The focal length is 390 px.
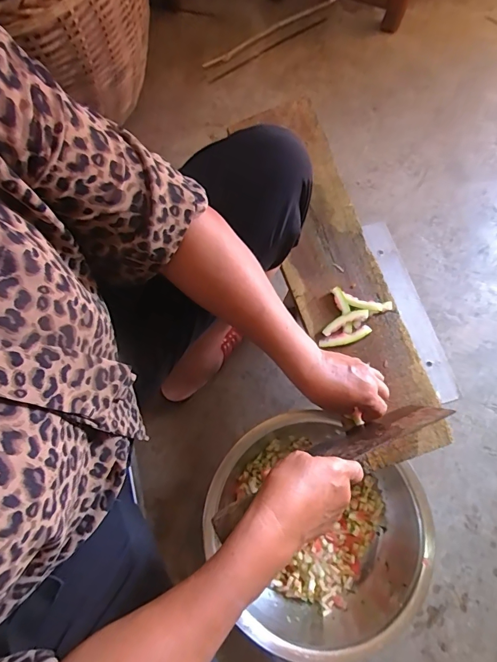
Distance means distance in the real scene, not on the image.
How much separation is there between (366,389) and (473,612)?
1.659ft

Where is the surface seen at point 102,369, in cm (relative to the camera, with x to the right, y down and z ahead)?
(-11.2, 3.0, 29.8)

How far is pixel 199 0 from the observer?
42.32 inches

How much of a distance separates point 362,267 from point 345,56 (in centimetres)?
76.4

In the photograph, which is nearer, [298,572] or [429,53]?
[298,572]

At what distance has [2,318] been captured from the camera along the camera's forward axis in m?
0.221

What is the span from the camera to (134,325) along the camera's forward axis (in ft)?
1.419

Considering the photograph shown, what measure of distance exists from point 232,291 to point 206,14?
1098 mm

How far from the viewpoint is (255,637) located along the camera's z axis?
0.550 metres

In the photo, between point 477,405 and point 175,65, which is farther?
point 175,65

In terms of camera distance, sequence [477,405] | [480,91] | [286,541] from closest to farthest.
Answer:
[286,541] < [477,405] < [480,91]

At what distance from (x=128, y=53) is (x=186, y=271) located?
1.971ft

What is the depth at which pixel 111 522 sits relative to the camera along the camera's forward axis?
407 millimetres

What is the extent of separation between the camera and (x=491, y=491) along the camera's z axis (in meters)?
0.707

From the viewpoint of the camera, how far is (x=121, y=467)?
1.163ft

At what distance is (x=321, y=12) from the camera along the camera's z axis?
1.105 m

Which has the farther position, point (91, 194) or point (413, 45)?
point (413, 45)

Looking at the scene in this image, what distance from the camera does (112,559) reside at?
0.389 metres

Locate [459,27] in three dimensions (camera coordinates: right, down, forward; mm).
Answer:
(598, -861, 1103)

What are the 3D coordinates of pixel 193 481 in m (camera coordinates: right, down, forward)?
(-0.099, 0.271, 0.703)

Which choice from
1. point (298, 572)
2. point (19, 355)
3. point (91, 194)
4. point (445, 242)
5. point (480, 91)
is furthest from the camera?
point (480, 91)

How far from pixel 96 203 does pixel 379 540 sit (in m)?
0.683

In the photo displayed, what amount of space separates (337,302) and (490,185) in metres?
0.623
